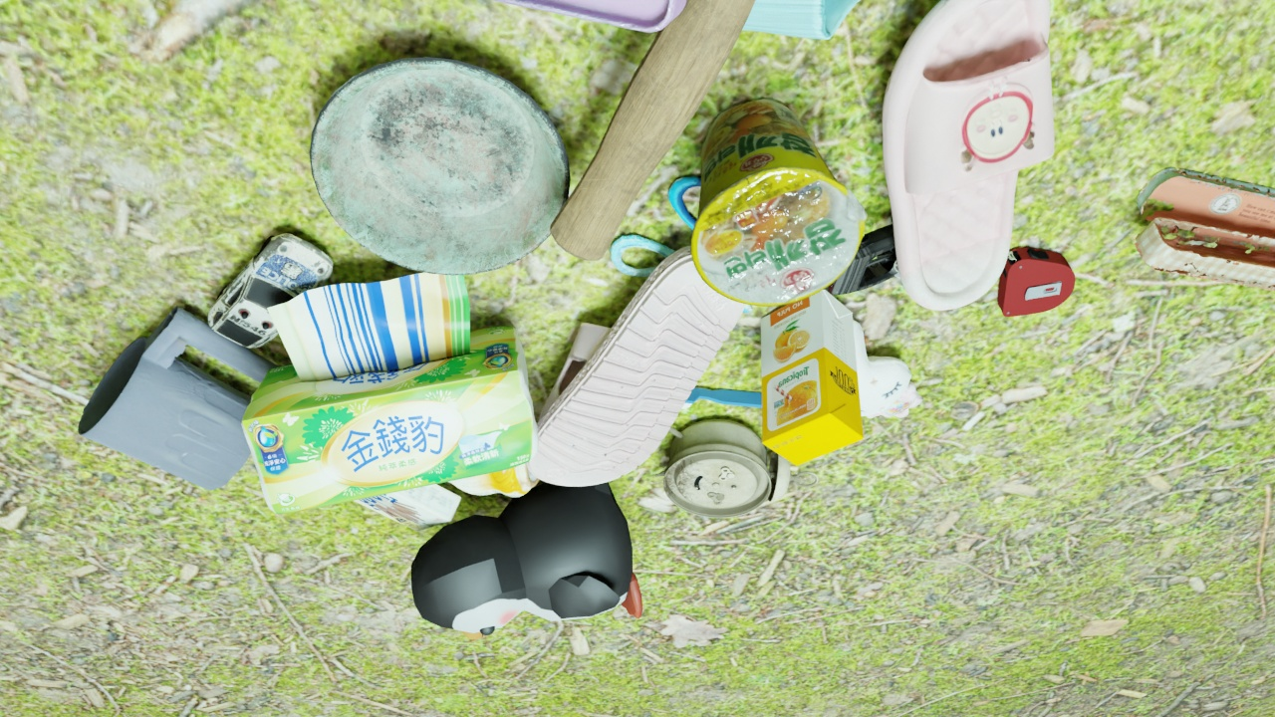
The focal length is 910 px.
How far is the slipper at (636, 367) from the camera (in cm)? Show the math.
Opposite edges: (710, 286), (556, 485)
Real size across the view ≈ 19.3 cm
Size in the image = √((710 − 556)² + (485 − 286)²) = 252 px
Depth = focal length × real size / size in the image = 910 × 19.3 / 252 = 69.7 cm
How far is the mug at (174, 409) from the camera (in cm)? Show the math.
Opposite edges: (95, 388), (249, 454)
Real size across the view ≈ 12.9 cm
Size in the image = √((249 − 95)² + (454 − 388)²) = 168 px
Depth = focal length × real size / size in the image = 910 × 12.9 / 168 = 69.9 cm
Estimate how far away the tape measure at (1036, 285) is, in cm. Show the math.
Opposite edges: (998, 281), (1074, 281)
Real size across the view ≈ 5.7 cm
Size in the image = 1074 − 998 = 76 px
Depth = focal length × real size / size in the image = 910 × 5.7 / 76 = 68.2 cm
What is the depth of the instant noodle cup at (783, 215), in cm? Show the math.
Opposite edges: (717, 116), (836, 280)
Real size across the view ≈ 12.5 cm
Size in the image = √((836 − 717)² + (280 − 116)²) = 203 px
Depth = focal length × real size / size in the image = 910 × 12.5 / 203 = 56.0 cm
